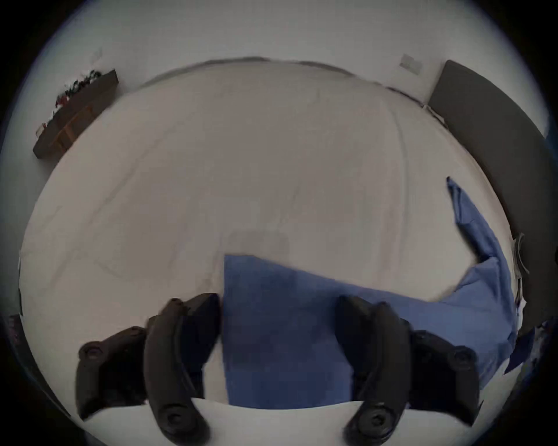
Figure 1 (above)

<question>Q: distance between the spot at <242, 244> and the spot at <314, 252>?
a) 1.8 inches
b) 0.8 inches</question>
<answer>a</answer>
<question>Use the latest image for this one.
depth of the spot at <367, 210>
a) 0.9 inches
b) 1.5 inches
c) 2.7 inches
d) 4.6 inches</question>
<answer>d</answer>
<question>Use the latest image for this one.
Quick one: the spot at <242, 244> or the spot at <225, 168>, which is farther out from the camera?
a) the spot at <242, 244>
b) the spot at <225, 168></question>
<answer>b</answer>
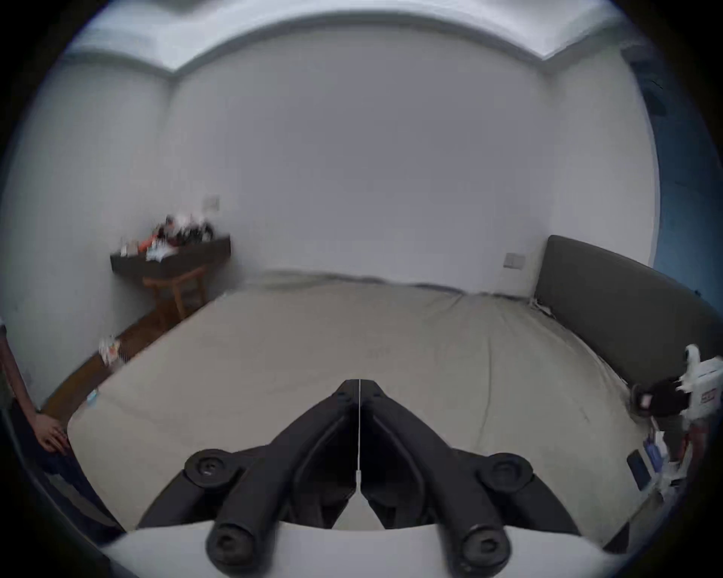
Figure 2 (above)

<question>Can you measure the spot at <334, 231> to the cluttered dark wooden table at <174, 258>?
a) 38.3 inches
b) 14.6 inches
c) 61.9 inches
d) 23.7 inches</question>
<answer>a</answer>
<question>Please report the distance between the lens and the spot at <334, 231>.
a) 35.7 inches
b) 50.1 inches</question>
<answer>b</answer>
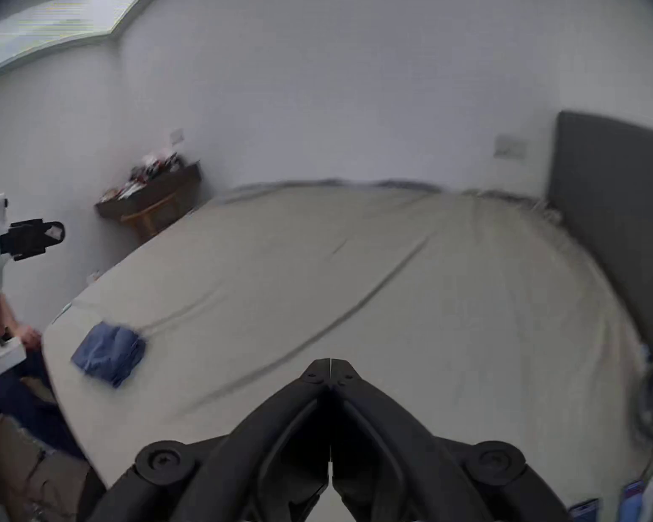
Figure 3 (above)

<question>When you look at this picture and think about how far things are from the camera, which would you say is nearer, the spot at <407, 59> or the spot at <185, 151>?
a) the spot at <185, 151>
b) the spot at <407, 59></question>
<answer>b</answer>
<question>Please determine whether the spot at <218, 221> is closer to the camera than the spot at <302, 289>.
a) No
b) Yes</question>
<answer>a</answer>
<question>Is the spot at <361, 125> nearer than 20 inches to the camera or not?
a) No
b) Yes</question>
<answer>a</answer>
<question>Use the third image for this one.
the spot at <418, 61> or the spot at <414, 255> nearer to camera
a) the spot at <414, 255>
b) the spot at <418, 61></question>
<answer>a</answer>
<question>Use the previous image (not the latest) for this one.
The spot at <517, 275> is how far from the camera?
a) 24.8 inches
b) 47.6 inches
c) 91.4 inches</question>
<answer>b</answer>
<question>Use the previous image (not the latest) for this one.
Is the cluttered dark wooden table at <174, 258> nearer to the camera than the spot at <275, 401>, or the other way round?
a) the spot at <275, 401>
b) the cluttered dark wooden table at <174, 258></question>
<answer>a</answer>
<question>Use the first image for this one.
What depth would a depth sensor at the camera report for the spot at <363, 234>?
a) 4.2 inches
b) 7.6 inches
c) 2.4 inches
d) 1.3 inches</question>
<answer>a</answer>
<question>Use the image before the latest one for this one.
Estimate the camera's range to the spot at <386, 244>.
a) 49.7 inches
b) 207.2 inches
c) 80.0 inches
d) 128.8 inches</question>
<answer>a</answer>
